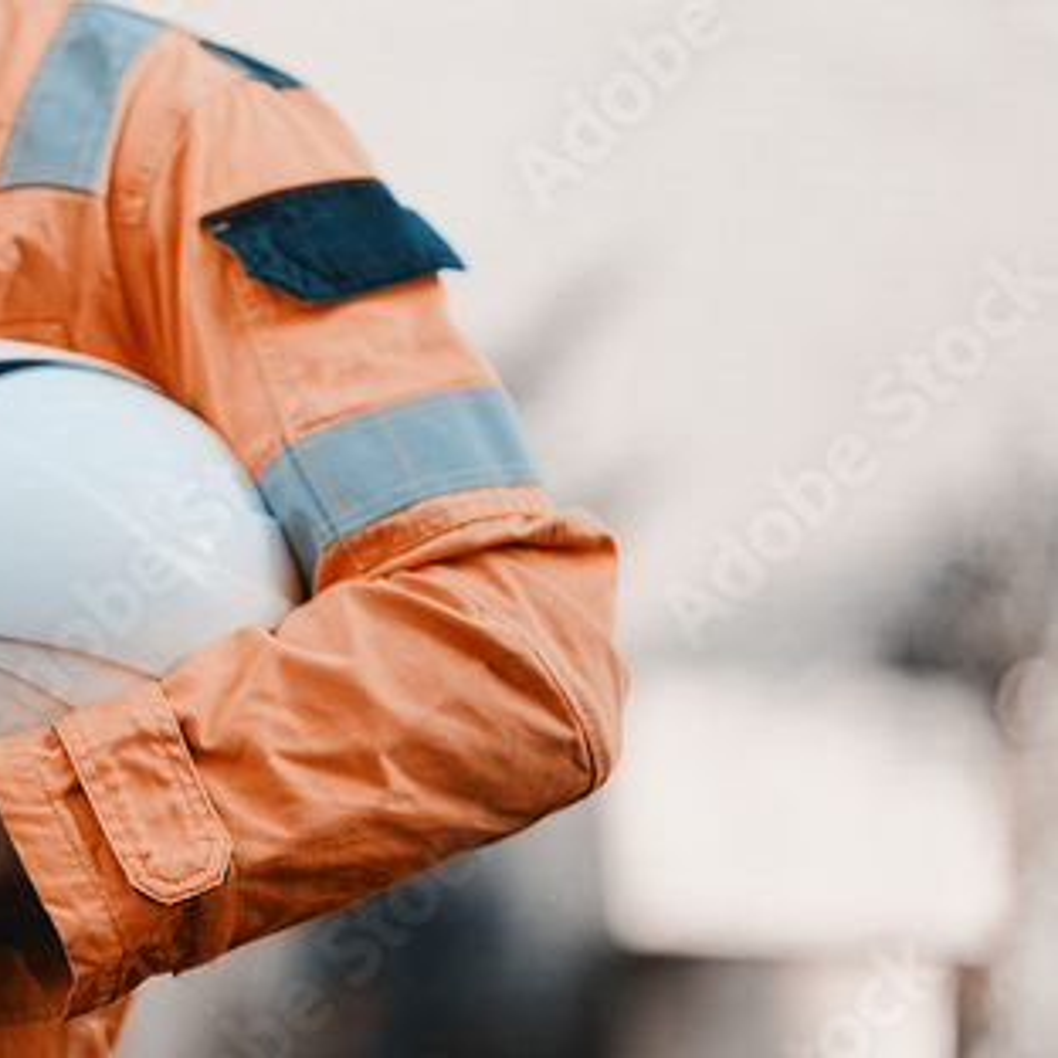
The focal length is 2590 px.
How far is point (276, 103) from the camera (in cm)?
125.3
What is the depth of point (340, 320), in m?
1.173
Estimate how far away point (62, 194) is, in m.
1.212
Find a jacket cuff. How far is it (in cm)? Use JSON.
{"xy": [116, 846], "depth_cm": 105.0}
